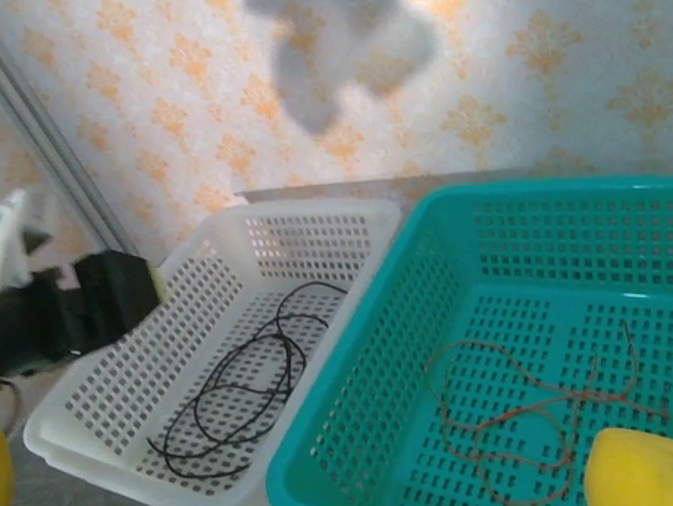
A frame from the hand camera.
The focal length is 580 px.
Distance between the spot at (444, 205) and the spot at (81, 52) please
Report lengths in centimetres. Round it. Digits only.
47
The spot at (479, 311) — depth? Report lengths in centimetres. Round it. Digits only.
57
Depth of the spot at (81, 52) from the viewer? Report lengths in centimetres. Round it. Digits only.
67
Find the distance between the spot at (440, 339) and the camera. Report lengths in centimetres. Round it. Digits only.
54
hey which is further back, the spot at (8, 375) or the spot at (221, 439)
spot at (221, 439)
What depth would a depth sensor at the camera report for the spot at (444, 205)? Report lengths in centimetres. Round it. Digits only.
56
